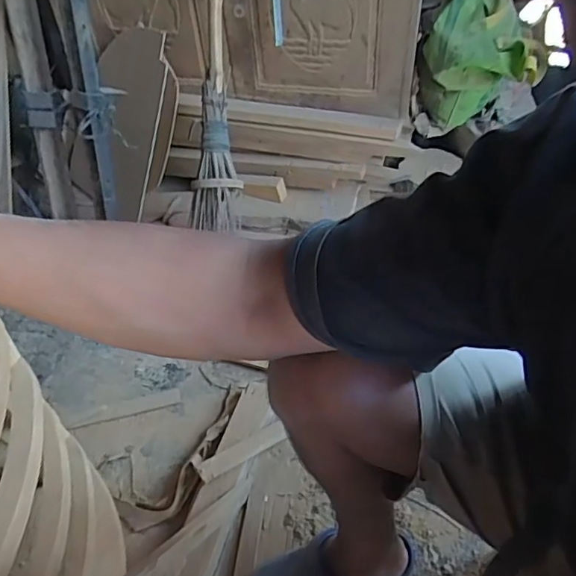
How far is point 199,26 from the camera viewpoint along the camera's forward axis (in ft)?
4.061

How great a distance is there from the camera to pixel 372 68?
1207mm

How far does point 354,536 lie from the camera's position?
69.2cm

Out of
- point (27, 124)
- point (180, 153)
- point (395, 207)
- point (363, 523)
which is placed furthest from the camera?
point (180, 153)

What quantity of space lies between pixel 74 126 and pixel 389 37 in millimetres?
728

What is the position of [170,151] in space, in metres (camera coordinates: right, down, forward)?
(-0.280, -0.327, 1.335)

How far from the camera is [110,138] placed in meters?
1.176

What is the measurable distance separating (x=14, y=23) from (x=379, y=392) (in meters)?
1.140

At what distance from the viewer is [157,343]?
0.363m

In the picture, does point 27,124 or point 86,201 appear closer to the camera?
point 27,124

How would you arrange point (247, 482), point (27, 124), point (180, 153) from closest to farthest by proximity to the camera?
point (247, 482) → point (27, 124) → point (180, 153)

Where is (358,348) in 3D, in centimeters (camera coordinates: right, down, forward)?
(4.4, 3.7, 33.1)

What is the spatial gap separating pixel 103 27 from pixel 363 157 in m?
0.664

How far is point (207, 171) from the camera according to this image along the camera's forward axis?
1.087 meters

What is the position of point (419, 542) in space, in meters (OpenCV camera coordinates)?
(0.194, 0.375, 0.768)

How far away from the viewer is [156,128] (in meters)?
1.222

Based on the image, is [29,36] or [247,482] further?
[29,36]

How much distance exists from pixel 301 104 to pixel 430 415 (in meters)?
1.042

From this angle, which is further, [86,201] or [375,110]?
[86,201]

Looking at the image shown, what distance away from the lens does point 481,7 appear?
3.582ft

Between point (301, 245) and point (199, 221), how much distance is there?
2.641 ft

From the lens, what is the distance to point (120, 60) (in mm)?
1131

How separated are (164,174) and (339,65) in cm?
50.0
